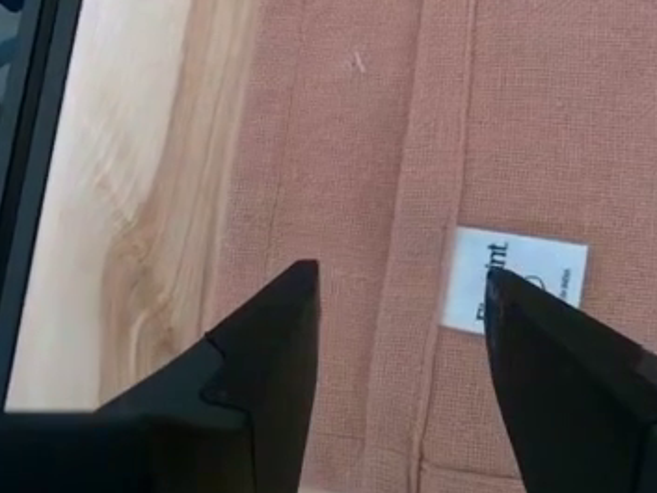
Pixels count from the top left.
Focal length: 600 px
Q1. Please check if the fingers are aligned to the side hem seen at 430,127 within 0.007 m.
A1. No.

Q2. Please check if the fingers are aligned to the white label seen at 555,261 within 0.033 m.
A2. No.

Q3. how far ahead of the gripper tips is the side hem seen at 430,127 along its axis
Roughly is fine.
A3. 6 cm.

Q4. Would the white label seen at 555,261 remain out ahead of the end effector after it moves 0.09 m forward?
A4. No.

